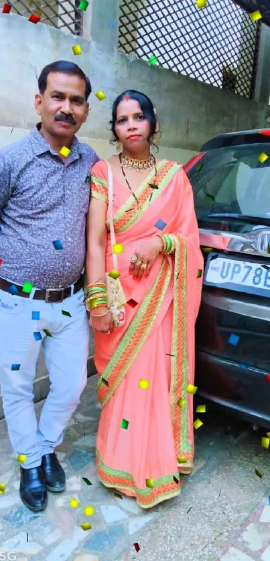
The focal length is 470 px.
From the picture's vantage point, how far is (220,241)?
2295mm

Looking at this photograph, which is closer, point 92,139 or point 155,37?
point 92,139

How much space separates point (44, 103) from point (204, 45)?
440cm

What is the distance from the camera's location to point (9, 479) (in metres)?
2.38

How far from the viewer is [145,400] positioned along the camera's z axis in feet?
7.19

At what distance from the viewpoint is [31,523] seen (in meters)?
2.09

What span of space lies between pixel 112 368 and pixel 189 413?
0.47m

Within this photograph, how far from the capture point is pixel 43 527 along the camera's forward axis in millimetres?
2066

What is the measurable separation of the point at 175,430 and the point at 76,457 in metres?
0.63

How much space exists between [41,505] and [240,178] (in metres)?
1.90

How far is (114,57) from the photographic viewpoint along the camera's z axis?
4.20 metres

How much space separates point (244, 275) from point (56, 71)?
4.00 feet

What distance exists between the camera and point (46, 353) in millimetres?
2301

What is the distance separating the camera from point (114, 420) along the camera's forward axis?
2273mm

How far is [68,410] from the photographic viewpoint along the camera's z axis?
2.35m

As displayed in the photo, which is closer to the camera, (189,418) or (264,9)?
(189,418)

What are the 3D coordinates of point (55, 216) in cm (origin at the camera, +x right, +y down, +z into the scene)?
(-34, -27, 200)

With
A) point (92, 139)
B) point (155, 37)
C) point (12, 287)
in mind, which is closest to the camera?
point (12, 287)

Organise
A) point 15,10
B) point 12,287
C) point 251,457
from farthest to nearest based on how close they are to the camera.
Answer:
point 15,10
point 251,457
point 12,287

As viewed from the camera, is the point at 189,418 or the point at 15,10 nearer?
the point at 189,418

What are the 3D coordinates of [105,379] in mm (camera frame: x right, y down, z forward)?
(-145, 489, 2314)

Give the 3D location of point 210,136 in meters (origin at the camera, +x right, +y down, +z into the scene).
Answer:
(0.94, -1.82, 5.90)

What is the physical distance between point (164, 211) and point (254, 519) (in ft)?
4.80
